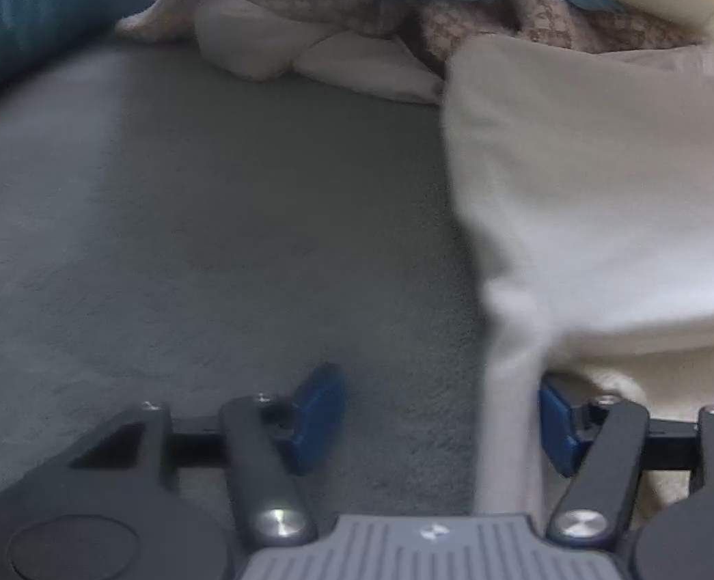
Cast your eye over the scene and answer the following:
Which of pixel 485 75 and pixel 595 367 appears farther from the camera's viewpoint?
pixel 485 75

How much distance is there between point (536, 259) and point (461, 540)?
0.407 ft

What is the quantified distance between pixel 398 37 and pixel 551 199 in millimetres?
191

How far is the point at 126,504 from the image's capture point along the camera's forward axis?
0.219ft

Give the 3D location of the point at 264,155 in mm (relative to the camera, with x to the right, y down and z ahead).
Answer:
(-51, -71, 265)

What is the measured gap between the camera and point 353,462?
152mm

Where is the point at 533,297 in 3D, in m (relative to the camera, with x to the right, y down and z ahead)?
(0.056, 0.003, 0.156)

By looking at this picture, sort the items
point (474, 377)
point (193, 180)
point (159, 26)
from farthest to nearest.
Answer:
point (159, 26), point (193, 180), point (474, 377)

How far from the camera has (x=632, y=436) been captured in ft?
0.266

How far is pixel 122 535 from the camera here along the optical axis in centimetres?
6.0

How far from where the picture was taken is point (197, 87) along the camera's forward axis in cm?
32.7

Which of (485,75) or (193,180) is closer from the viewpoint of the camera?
(485,75)

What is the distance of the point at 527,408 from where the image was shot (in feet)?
0.437

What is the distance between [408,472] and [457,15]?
257mm

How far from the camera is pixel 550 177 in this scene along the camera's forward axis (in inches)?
7.51

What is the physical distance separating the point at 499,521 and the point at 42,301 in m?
0.212

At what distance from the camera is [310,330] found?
18.6 cm

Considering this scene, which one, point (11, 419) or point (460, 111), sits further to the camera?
point (460, 111)

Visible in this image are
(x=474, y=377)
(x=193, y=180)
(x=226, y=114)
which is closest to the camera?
(x=474, y=377)

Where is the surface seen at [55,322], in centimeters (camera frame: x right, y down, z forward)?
(-13.0, 1.6, 19.0)

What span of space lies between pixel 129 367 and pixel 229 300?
48 millimetres

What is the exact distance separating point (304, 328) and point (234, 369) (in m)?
0.030

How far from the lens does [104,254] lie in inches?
8.54
